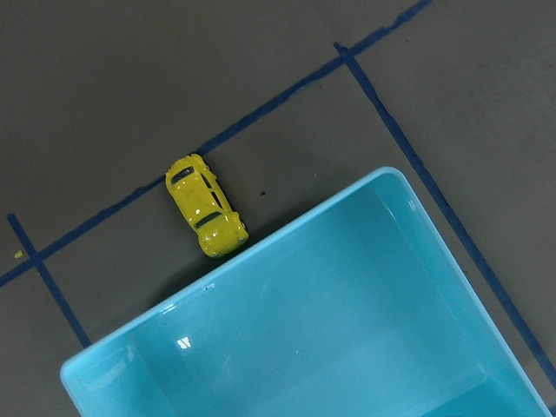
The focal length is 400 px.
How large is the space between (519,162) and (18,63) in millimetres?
538

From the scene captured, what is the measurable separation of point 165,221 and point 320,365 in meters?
0.221

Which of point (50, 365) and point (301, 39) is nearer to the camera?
point (301, 39)

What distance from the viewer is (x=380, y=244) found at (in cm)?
40.6

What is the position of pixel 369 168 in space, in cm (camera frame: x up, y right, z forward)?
(4.0, 9.2, 40.9)

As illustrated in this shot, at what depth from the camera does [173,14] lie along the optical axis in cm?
42.5

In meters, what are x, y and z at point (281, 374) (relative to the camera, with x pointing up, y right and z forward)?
(-0.174, 0.003, 0.416)

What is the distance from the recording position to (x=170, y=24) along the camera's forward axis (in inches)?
16.74

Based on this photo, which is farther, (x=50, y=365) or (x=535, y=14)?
(x=50, y=365)

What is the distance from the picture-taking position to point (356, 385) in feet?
1.342

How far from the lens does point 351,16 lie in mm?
408

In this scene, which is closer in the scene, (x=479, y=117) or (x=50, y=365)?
(x=479, y=117)

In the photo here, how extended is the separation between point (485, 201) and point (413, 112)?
0.114 meters

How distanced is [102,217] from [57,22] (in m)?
0.219

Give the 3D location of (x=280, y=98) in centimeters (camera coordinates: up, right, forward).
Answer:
(11.3, 0.1, 41.6)

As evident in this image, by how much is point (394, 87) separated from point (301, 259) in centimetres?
19.9

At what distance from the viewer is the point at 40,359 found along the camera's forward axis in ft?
1.455

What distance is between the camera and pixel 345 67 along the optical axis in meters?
0.410

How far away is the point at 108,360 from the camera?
385mm

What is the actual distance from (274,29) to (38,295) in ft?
1.263

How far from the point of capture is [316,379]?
41.3cm
